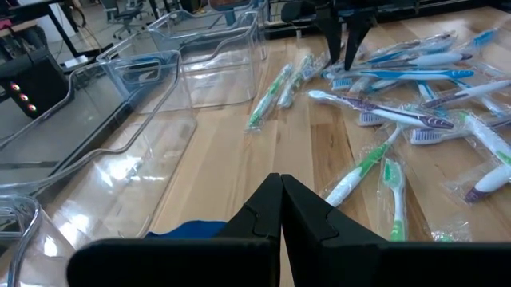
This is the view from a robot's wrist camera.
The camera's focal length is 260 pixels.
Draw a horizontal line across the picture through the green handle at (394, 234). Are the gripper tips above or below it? above
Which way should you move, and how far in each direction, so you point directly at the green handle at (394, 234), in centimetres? 9.9 to the right, 8.1 down
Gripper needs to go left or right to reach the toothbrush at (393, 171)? right
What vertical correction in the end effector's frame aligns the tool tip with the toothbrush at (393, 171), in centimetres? 5.2 down
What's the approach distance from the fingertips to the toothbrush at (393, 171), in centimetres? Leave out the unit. 12.6
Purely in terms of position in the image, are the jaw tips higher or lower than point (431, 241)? higher
